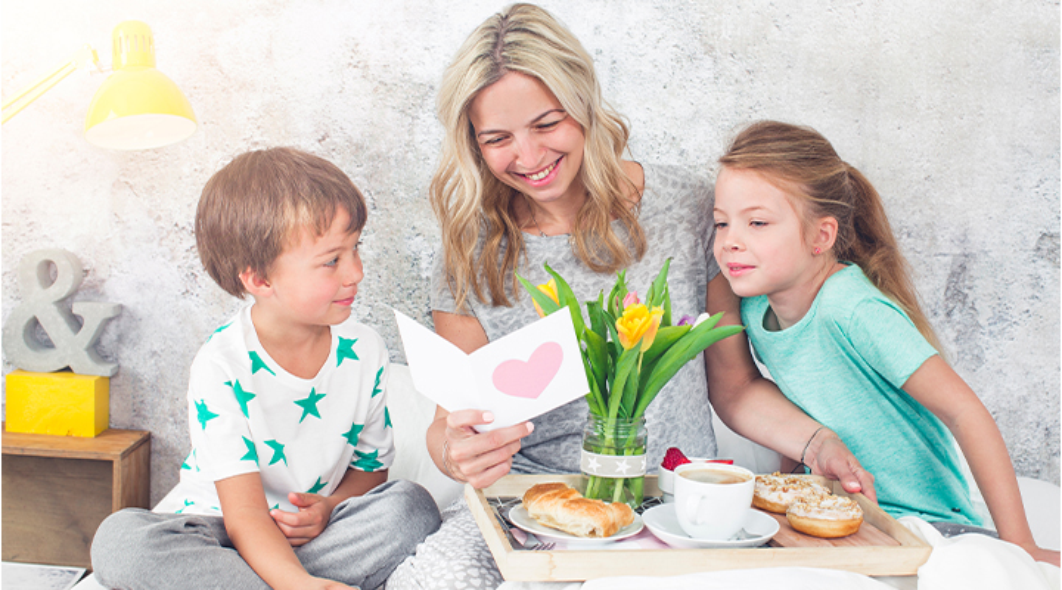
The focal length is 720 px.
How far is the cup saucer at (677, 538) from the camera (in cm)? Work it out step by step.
Opposite edges: (643, 519), (779, 529)
Real size ≈ 17.0 cm
Apparent size = sqrt((779 - 643)^2 + (529 - 519)^2) = 136 px
Depth = focal length * real size / apparent size = 720 * 17.0 / 136 = 90.0 cm
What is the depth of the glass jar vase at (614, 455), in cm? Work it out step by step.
Opposite edges: (614, 418), (614, 501)
Real size ≈ 10.7 cm
Apparent size = 501 - 418 = 83 px
Depth = focal length * real size / apparent size = 720 * 10.7 / 83 = 92.8 cm
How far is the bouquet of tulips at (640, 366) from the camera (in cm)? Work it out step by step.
Opposite edges: (623, 271), (623, 502)
Real size ≈ 29.7 cm
Apparent size = 502 - 271 = 231 px
Depth = focal length * real size / apparent size = 720 * 29.7 / 231 = 92.6 cm
